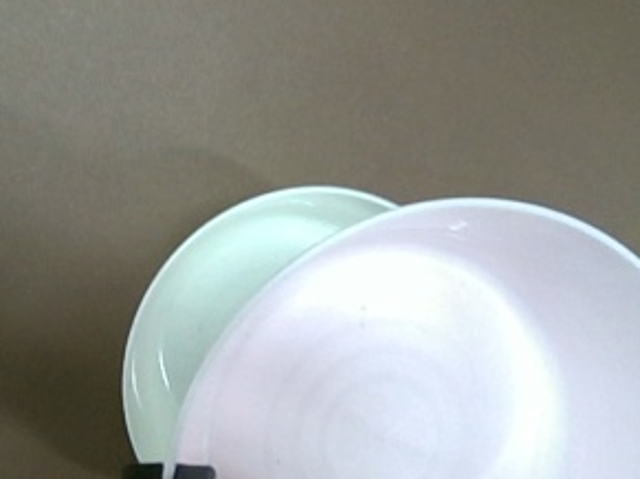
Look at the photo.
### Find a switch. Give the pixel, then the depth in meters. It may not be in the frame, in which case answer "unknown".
unknown

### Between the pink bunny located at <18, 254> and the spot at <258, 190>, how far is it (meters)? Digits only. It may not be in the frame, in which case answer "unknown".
unknown

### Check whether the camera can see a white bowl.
Yes

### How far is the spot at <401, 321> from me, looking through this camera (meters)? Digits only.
0.197

